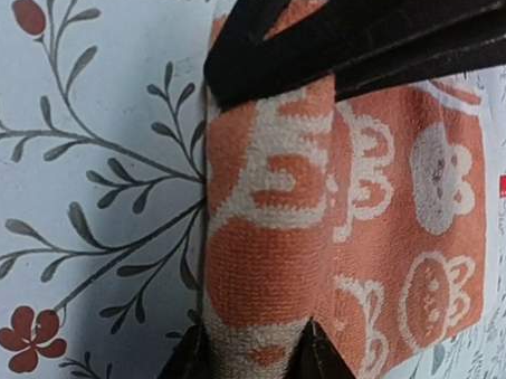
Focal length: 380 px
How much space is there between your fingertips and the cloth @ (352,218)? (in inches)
2.0 in
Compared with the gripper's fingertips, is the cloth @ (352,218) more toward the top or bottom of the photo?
top
